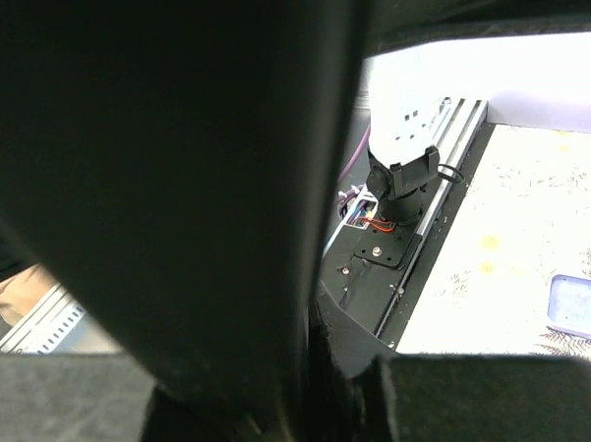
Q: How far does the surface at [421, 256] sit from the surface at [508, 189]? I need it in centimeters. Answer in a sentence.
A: The segment joining the surface at [508, 189] and the surface at [421, 256] has a length of 17.8 cm.
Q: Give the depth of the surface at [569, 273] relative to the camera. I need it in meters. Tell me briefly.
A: The depth of the surface at [569, 273] is 0.475 m.
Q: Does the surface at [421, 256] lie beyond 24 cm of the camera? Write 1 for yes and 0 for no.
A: 1
